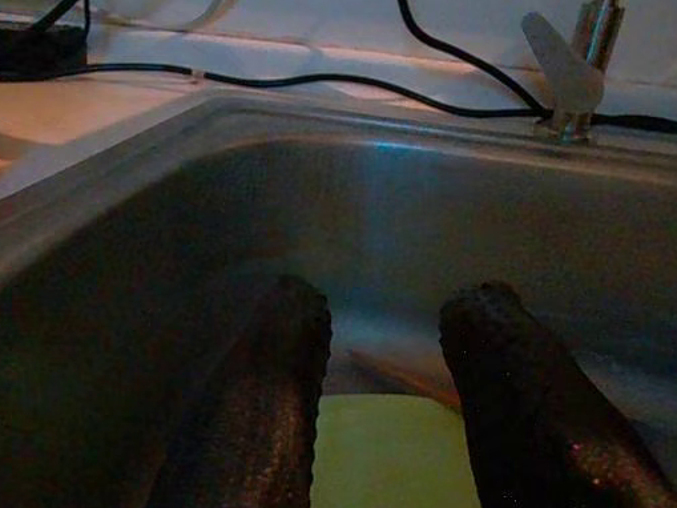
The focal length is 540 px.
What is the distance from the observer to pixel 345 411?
0.348 m

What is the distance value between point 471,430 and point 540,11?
0.380 meters

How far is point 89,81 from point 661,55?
0.432m

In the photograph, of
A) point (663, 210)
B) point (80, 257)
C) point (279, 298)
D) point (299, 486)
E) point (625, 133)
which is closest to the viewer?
point (299, 486)

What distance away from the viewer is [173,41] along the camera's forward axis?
443 mm

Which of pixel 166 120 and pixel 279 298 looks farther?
pixel 166 120

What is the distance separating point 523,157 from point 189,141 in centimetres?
21.0

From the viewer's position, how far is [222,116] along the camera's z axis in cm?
36.0

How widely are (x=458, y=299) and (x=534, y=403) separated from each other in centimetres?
3.1

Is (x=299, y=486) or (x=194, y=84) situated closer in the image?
(x=299, y=486)

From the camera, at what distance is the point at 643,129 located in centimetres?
39.2

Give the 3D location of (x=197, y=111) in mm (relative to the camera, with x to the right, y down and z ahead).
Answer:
(-95, -96, 362)

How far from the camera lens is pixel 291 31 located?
43.2cm

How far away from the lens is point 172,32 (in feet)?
1.459

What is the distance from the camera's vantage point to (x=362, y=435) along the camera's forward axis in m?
0.334

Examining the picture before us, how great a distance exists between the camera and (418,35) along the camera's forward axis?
1.212 feet

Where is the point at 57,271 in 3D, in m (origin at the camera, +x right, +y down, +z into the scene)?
(-0.107, 0.007, 0.204)

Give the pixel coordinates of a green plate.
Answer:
(371, 478)
